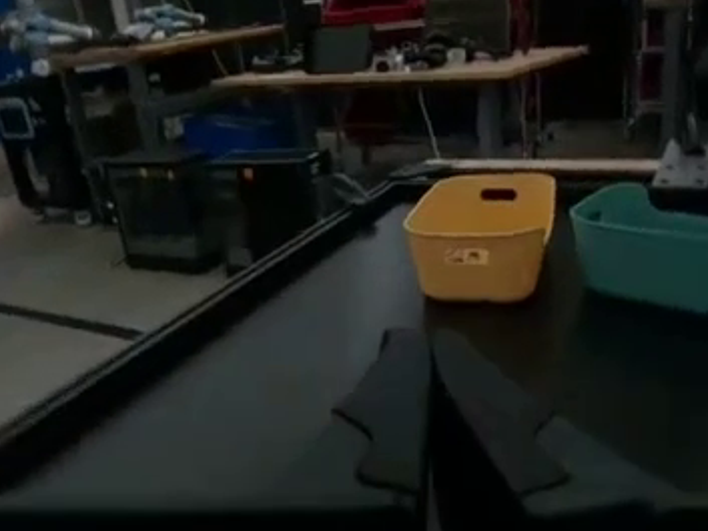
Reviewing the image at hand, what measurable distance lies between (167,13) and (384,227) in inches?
154.37

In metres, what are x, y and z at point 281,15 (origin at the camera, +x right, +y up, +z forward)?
(-0.476, 1.651, 4.226)

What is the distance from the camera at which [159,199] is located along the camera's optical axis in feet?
9.720

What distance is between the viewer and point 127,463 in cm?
37.0

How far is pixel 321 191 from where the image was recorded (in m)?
2.611

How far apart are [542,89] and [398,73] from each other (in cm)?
122.7

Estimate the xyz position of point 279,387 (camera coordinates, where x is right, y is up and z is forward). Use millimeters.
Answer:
(-48, -79, 424)

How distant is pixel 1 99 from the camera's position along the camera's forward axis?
3840 millimetres

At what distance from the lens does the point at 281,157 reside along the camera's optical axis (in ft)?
8.629

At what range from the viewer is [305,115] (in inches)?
141.54

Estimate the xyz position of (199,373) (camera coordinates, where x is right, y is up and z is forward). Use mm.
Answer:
(-107, -75, 455)

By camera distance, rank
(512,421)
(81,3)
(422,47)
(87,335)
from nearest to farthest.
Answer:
(512,421), (87,335), (422,47), (81,3)

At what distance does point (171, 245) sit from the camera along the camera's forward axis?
3031mm

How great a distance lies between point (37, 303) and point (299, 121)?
1637mm

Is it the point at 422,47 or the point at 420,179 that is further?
the point at 422,47

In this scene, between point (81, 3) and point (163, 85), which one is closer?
point (163, 85)

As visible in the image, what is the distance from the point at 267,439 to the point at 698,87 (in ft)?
1.620

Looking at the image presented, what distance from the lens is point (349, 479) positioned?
61 millimetres

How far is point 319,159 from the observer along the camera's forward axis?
262.0 centimetres

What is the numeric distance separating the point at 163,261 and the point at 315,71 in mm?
1166

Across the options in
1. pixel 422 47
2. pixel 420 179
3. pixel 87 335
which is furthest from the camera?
pixel 422 47

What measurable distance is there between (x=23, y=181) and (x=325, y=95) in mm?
2002

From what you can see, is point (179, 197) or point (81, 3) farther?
point (81, 3)
